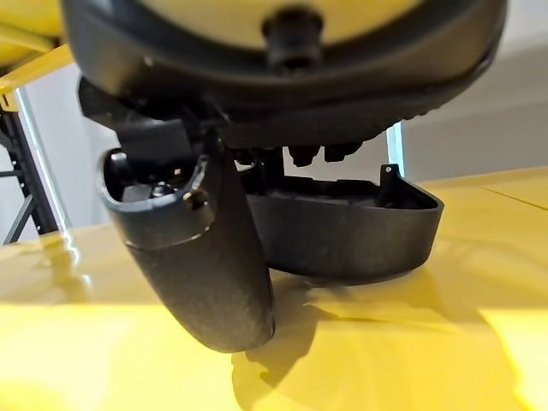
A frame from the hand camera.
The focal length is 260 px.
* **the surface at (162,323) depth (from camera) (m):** 0.136
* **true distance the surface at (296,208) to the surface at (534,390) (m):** 0.094
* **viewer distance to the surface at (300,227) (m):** 0.112
